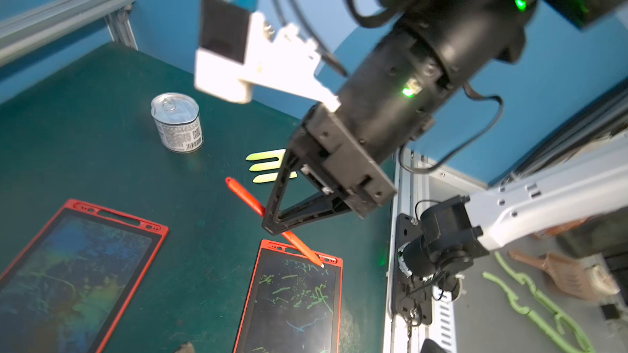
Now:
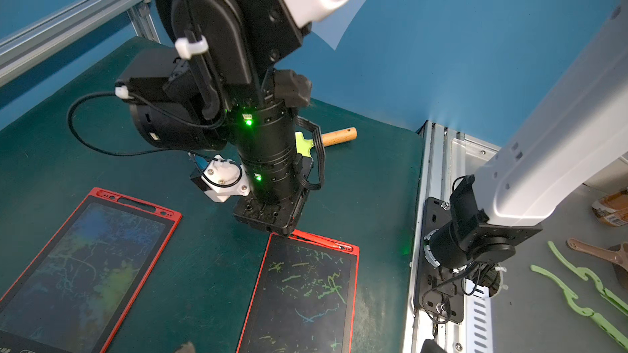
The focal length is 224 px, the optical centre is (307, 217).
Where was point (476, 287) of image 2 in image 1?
[442, 293]
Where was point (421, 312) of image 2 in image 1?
[398, 317]
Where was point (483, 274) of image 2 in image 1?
[445, 281]
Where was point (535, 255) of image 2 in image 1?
[486, 264]
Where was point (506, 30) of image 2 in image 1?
hidden
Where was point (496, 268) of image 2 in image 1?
[456, 276]
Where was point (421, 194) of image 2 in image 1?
[394, 211]
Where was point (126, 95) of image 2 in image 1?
moved
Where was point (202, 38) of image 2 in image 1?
moved
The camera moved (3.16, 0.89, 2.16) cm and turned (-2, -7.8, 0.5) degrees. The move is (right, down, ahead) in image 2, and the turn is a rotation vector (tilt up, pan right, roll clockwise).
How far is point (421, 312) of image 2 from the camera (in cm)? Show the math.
In image 1: (398, 317)
Lens distortion: small, but non-square pixels can throw off triangulation
Depth by eye ~ 32.7 cm
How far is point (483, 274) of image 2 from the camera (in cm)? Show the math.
In image 1: (445, 281)
Lens distortion: small
With the camera's turn undone = (445, 281) rotated by (2, 7.8, -0.5) degrees = (490, 277)
Parallax in x = 490 - 483 = 7 px, too small to triangulate
Depth by eye ~ 36.1 cm
